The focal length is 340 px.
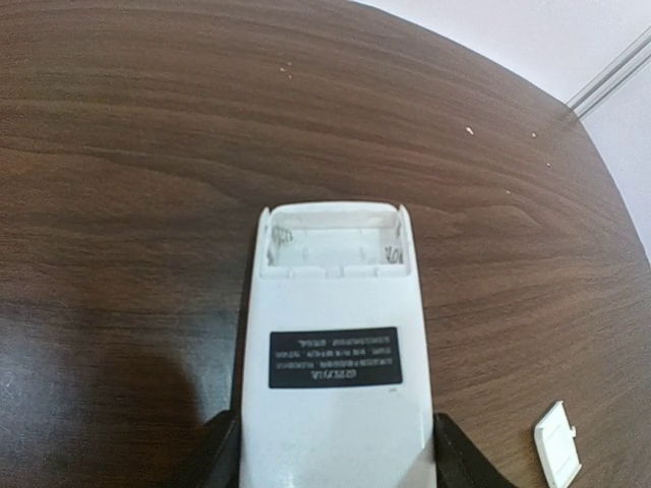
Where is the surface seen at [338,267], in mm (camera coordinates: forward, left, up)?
(108, -1, -4)

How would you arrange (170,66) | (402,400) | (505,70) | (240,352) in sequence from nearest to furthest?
1. (402,400)
2. (240,352)
3. (170,66)
4. (505,70)

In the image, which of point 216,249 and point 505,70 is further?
point 505,70

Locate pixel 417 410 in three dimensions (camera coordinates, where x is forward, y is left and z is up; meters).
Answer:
(0.086, -0.023, -0.043)

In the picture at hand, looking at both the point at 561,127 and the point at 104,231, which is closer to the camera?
the point at 104,231

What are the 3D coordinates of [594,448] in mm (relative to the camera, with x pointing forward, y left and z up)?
(153, -169, -126)

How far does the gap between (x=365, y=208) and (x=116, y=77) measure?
142 mm

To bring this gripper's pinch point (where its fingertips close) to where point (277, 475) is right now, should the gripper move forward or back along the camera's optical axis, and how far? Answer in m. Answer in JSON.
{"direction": "back", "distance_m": 0.017}

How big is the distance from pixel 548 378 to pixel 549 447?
4.0 centimetres

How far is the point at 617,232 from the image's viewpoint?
0.959ft

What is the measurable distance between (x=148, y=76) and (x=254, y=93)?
0.189ft

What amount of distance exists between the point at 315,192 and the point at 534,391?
0.499 ft

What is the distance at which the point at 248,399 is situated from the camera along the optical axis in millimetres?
87

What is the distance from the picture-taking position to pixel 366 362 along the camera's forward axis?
9.2cm

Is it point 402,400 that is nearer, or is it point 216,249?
point 402,400

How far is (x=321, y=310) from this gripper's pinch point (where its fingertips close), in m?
0.04

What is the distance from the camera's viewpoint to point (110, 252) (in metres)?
0.10

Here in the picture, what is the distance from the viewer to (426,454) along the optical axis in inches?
3.13

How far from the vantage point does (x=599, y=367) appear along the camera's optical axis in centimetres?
18.4

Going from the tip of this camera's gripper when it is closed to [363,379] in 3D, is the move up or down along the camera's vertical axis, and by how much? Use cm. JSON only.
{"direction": "up", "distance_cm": 1.9}

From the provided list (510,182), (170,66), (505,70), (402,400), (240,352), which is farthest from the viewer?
(505,70)

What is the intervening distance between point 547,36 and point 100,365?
0.53m

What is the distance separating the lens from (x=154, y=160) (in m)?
0.12

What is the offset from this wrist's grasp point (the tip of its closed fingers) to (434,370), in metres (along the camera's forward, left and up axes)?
(0.041, -0.041, 0.004)

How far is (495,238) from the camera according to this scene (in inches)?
7.31

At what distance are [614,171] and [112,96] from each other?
2.047 feet

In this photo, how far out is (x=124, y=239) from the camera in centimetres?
10.8
